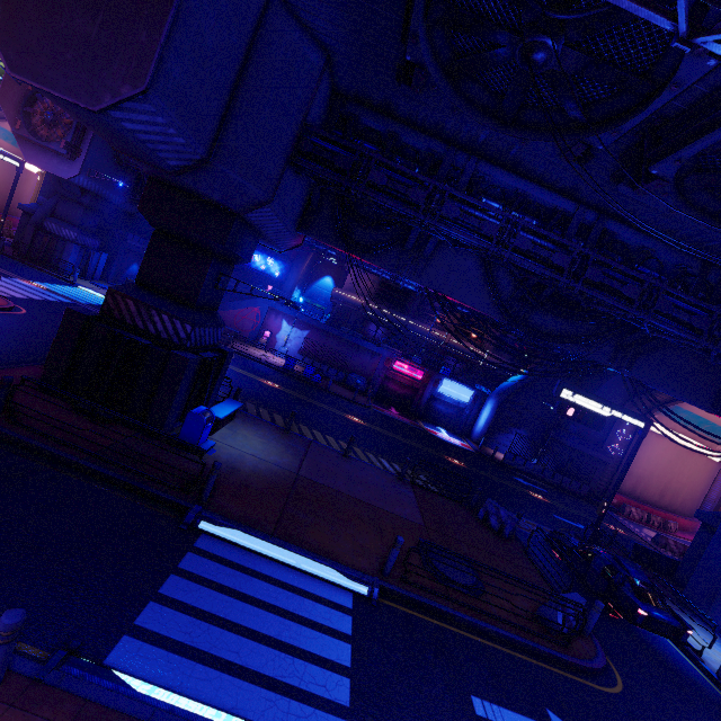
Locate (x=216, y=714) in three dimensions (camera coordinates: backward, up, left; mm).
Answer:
(-4977, -4891, 1983)

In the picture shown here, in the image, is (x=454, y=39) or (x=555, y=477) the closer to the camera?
(x=454, y=39)

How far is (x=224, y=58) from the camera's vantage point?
8.59m

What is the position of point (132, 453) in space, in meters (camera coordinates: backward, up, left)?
(-9.90, -2.55, 6.26)

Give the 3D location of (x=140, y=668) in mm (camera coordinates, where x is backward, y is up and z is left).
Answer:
(-5250, -4487, 3207)

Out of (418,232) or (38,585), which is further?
(418,232)

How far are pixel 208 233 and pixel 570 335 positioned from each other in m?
14.7

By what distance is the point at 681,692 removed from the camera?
1013 centimetres

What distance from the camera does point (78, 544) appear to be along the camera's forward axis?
6.76m

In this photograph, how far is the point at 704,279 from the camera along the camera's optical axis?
506 inches

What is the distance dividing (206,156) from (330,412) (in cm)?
1675

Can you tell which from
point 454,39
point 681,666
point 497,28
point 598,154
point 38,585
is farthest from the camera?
point 681,666

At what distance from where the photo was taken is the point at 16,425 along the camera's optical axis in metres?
8.98

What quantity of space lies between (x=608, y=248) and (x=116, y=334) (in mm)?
17920

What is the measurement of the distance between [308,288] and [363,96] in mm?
42930

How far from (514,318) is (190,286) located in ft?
40.3

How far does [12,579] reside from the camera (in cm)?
570

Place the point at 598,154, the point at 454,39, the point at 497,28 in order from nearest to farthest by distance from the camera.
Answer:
the point at 497,28 → the point at 454,39 → the point at 598,154

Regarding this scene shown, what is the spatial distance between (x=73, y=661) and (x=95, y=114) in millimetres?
9290

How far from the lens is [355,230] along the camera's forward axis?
1504 centimetres

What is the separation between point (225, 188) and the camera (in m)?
10.4

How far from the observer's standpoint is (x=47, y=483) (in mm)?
7875

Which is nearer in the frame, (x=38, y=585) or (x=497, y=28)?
(x=38, y=585)
